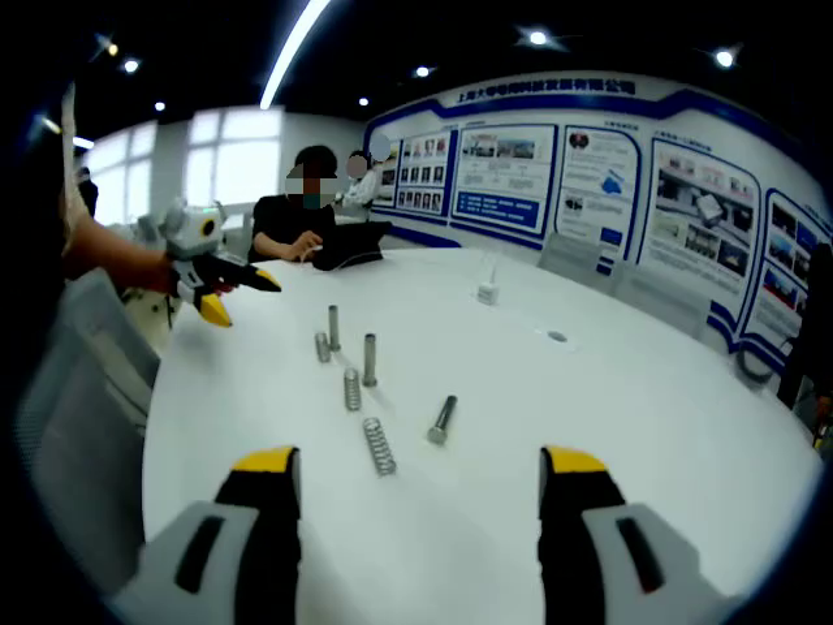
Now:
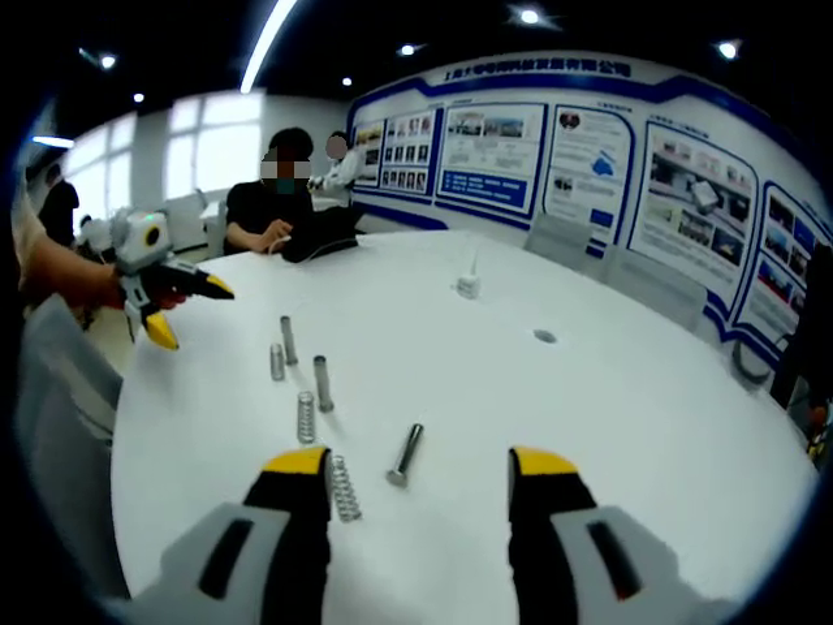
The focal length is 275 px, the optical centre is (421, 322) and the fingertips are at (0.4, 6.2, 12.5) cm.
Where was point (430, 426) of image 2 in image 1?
[461, 398]
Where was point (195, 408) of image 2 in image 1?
[242, 383]
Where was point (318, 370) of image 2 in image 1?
[367, 347]
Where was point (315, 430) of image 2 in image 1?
[360, 400]
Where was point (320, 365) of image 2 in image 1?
[370, 342]
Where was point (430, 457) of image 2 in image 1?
[463, 422]
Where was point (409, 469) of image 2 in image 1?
[447, 428]
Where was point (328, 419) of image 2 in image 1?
[372, 392]
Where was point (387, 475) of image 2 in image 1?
[427, 433]
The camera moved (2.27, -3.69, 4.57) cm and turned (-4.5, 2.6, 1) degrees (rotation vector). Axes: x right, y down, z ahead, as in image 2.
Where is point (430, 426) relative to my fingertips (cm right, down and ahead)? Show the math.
In image 1: (461, 398)
Lens distortion: small
Corrected for the turn = (461, 398) rotated by (4.5, -2.6, -1) degrees = (449, 374)
Parallax in y = 374 - 426 = -52 px
Pixels from centre = 374 - 322 = 52 px
Depth = (focal length · move down - pixels from centre · move ahead) / parallax = (275 · (-3.69) - 52 · 4.57) / (-52) = (-1014.75 - 237.64) / (-52) = -1252.39 / (-52) = 24.1 cm
Right of the camera ≈ 0.8 cm
Down from the camera ≈ 9.5 cm
From the fingertips = (right, down, depth) - fingertips = (0.8, 9.5, 24.1) - (0.4, 6.2, 12.5) = (0.4, 3.3, 11.6) cm
Between the fingers? no
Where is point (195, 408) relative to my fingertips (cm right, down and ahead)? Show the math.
In image 1: (242, 383)
Lens distortion: too large to triangulate
Depth by eye ≈ 19.8 cm
Right of the camera ≈ -22.8 cm
Down from the camera ≈ 8.6 cm
From the fingertips = (right, down, depth) - fingertips = (-22.8, 8.6, 19.8) - (0.4, 6.2, 12.5) = (-23.2, 2.4, 7.3) cm
Between the fingers? no
